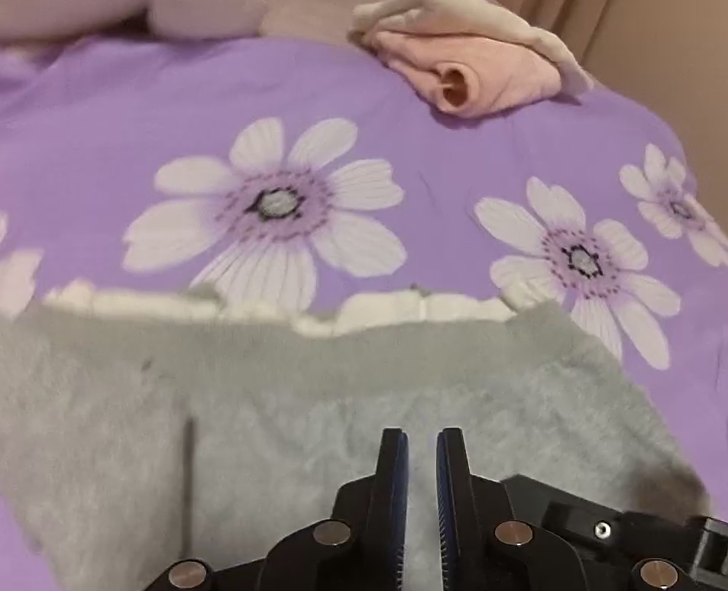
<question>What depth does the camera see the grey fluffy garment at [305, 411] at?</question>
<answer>24.3 centimeters</answer>
